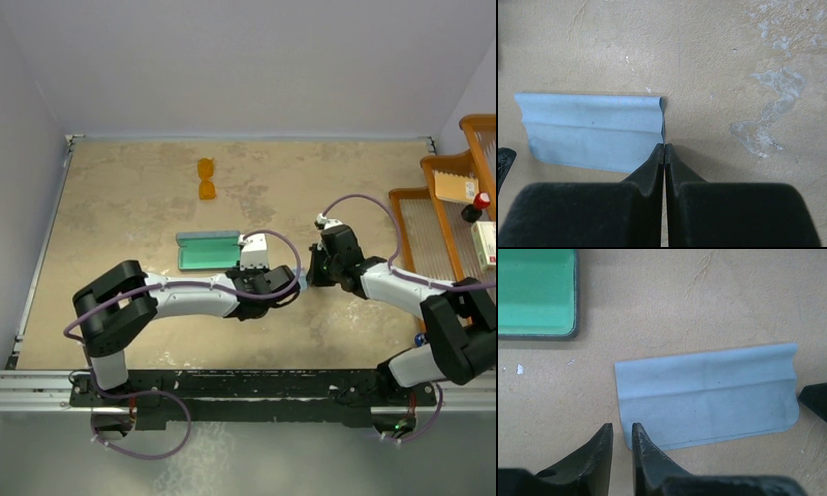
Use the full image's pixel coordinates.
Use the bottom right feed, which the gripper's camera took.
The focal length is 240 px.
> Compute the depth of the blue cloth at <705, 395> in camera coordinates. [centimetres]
17.8 centimetres
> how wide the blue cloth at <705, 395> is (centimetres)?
6.8 centimetres
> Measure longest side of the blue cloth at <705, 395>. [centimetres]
13.7 centimetres
